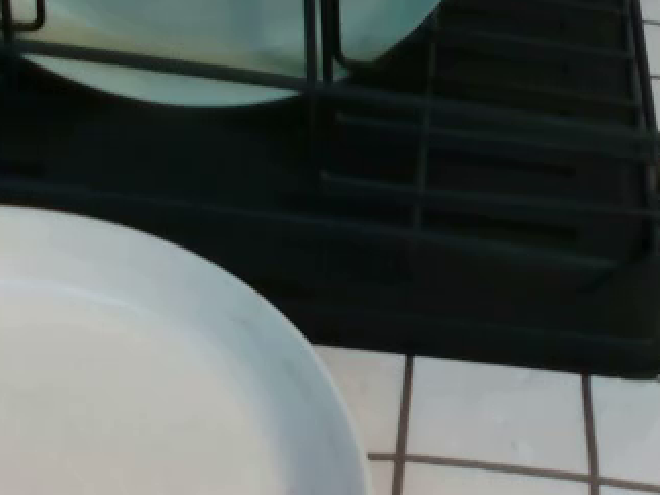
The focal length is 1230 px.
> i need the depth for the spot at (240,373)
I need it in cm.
Approx. 31.7 cm
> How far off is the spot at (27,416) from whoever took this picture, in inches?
Approx. 12.3 in
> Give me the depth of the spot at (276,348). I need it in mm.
Approx. 315 mm
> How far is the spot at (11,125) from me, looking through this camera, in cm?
Approx. 38.4 cm
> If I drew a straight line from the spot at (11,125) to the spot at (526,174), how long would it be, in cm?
Approx. 15.8 cm
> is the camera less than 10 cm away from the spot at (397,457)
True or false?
False
